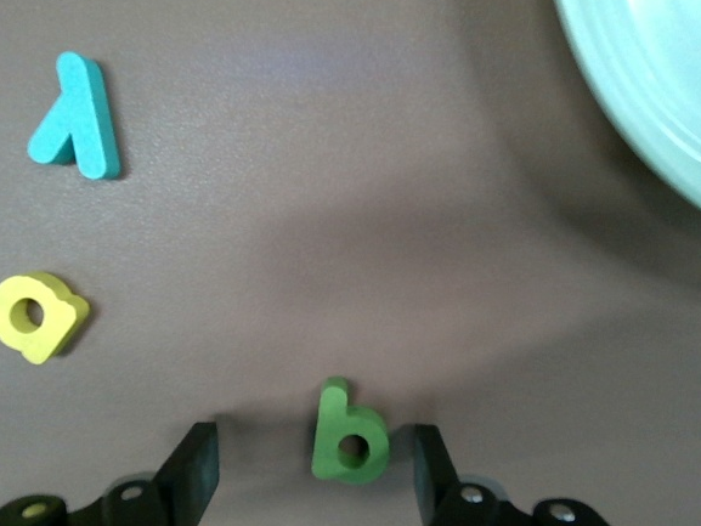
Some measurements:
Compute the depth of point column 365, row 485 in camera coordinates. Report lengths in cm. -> Looks like 15.6 centimetres.
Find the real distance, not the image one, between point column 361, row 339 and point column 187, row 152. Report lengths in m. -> About 0.078 metres.
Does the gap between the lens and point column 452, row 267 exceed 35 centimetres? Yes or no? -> no
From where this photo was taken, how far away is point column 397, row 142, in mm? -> Close to 139 millimetres.
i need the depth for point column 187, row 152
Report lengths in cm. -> Approximately 14.2 centimetres.
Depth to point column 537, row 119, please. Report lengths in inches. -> I'd say 5.4 inches.
